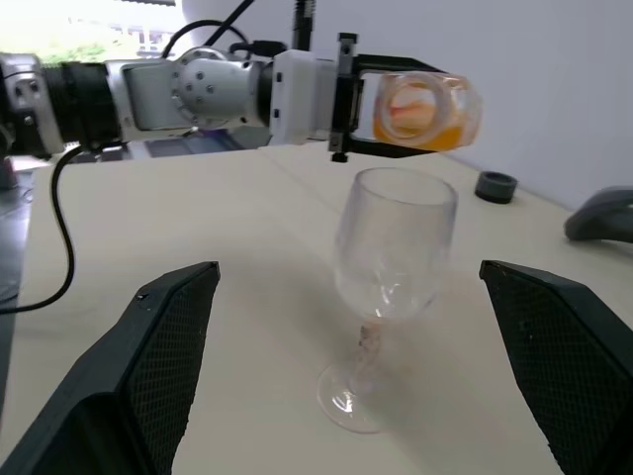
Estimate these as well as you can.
Width-wise, the bottle comes in at 0.043 m.
The span of the bottle along its longest direction is 0.062 m.
